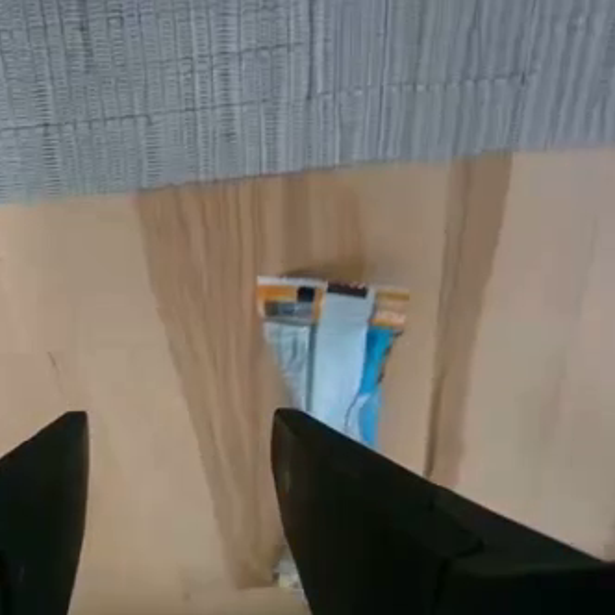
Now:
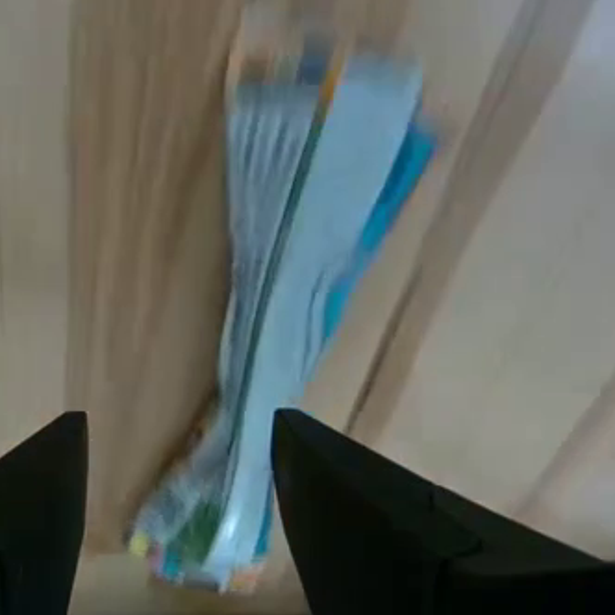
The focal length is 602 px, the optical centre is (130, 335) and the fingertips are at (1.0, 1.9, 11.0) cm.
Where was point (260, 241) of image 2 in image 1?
[298, 386]
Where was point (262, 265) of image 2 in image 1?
[302, 397]
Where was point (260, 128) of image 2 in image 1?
[286, 334]
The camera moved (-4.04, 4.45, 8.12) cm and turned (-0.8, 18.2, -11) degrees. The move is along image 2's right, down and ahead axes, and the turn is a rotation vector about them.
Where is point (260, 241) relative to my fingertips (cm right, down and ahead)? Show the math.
Same point in image 1: (298, 386)
Lens distortion: small
Corrected for the turn = (298, 386) rotated by (0.8, -18.2, 11) degrees = (92, 388)
Parallax in x = 92 - 260 = -168 px
Pixels from centre = 92 - 130 = -38 px
Depth = (focal length * move right - pixels from centre * move ahead) / parallax = (602 * (-4.04) - (-38) * 8.12) / (-168) = (-2432.08 - (-308.56)) / (-168) = -2123.52 / (-168) = 12.6 cm
Right of the camera = (x - centre x) * depth / focal length = (260 - 130) * 12.6 / 602 = 2.7 cm
Down from the camera = (y - centre y) * depth / focal length = (241 - 335) * 12.6 / 602 = -2.0 cm
Offset = (right, down, depth) - fingertips = (2.7, -2.0, 12.6) - (1.0, 1.9, 11.0) = (1.7, -3.9, 1.6) cm
Between the fingers? no
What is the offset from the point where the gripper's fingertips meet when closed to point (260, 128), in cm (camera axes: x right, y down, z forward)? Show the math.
Same point in image 1: (286, 334)
Lens distortion: small
Corrected for the turn = (286, 334) rotated by (0.8, -18.2, 11) degrees = (91, 337)
Parallax in y = 337 - 128 = 209 px
Pixels from centre = 337 - 335 = 2 px
Depth = (focal length * move down - pixels from centre * move ahead) / parallax = (602 * 4.45 - 2 * 8.12) / 209 = (2678.9 - 16.24) / 209 = 2662.66 / 209 = 12.7 cm
Right of the camera = (x - centre x) * depth / focal length = (260 - 130) * 12.7 / 602 = 2.7 cm
Down from the camera = (y - centre y) * depth / focal length = (128 - 335) * 12.7 / 602 = -4.4 cm
Offset = (right, down, depth) - fingertips = (2.7, -4.4, 12.7) - (1.0, 1.9, 11.0) = (1.7, -6.3, 1.7) cm
Between the fingers? no
